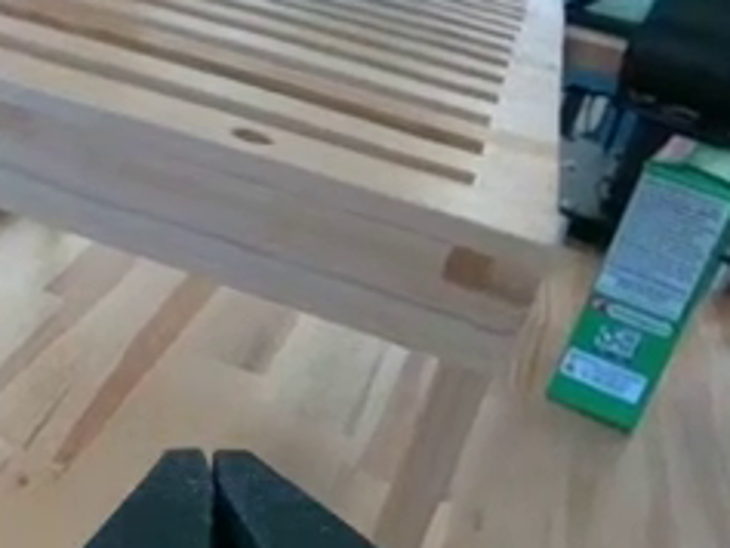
point (626,155) camera depth: 735 mm
Euclidean point (174,377)–point (626,155): 421 mm
camera range to point (226,164): 180 mm
sensor-to-point (75,290) distance: 463 mm
point (75,290)–point (503,497) distance: 213 mm
camera range to point (174,377): 420 mm
